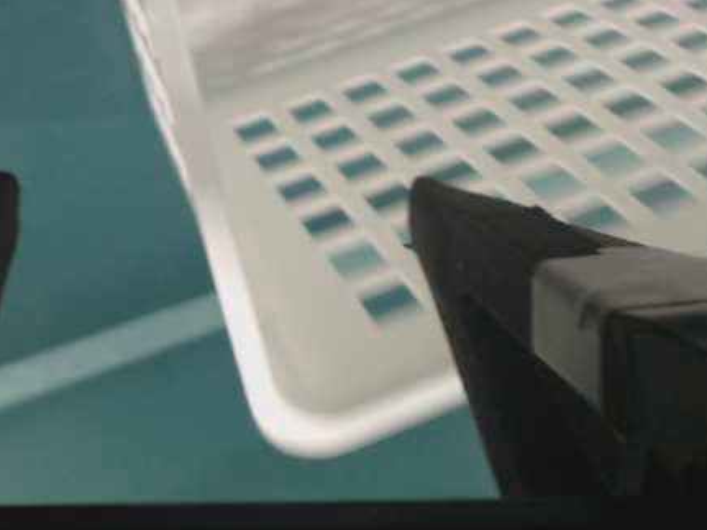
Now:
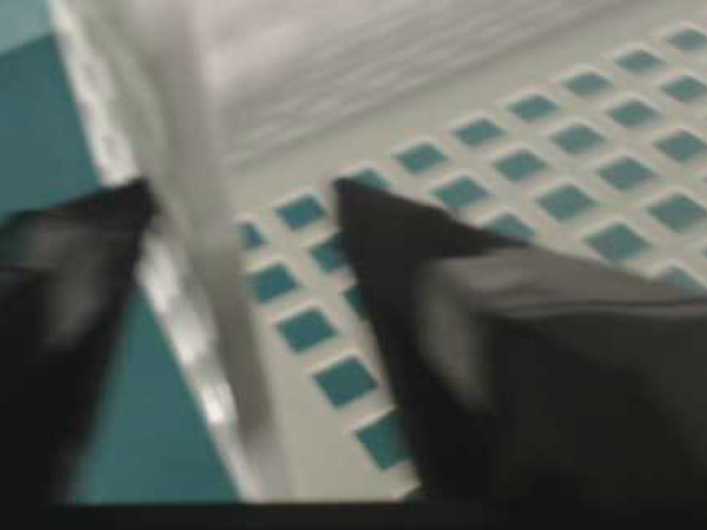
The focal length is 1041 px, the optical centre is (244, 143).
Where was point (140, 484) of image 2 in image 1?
out of view
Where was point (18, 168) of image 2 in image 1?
[170, 410]
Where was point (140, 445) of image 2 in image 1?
out of view
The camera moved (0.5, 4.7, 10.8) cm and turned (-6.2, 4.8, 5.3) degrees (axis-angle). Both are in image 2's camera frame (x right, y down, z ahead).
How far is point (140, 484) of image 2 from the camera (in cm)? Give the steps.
In image 1: out of view, so can't triangulate
Depth ≈ 33.5 cm
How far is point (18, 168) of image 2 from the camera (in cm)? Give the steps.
In image 1: (170, 410)
Lens distortion: small
With the camera's turn undone = (170, 410) rotated by (6.2, -4.8, -5.3) degrees = (104, 304)
Parallax in y = 304 - 168 = 136 px
Pixels from centre = 304 - 143 = 161 px
Depth = (focal length × move down - pixels from centre × move ahead) / parallax = (1041 × 4.7 - 161 × 10.8) / 136 = (4892.7 - 1738.8) / 136 = 3153.9 / 136 = 23.2 cm
